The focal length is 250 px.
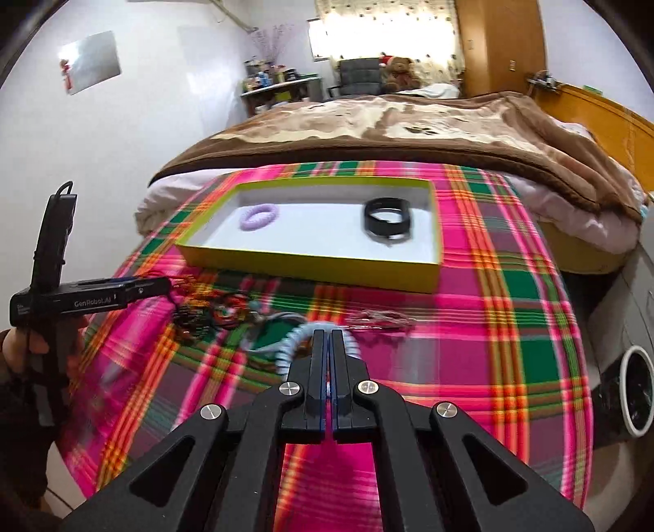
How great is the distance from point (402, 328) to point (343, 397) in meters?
0.117

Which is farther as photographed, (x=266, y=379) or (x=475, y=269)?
(x=475, y=269)

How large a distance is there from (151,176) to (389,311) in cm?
172.8

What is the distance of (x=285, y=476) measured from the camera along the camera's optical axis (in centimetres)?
11.3

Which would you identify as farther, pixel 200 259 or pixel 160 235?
pixel 160 235

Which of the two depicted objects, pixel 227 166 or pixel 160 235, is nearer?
pixel 160 235

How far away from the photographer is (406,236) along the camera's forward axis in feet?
0.811

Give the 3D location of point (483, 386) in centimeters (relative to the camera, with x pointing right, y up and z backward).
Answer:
(10.6, -7.5, -13.2)

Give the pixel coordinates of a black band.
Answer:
(386,222)

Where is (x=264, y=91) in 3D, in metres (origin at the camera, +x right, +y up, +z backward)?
(-0.618, 1.857, -1.999)

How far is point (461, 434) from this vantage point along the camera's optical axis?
0.169ft

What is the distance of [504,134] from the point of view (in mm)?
718

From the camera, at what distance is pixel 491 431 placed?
109mm

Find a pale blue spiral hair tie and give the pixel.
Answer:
(292, 343)

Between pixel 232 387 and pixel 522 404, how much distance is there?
20.8 centimetres

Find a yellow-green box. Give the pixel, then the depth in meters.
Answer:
(310, 268), 0.211 meters

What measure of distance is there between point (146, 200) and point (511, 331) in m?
0.953

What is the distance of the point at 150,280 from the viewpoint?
197 mm

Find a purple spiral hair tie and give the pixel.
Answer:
(258, 216)

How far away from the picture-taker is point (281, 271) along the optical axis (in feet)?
0.739

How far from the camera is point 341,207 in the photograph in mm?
305
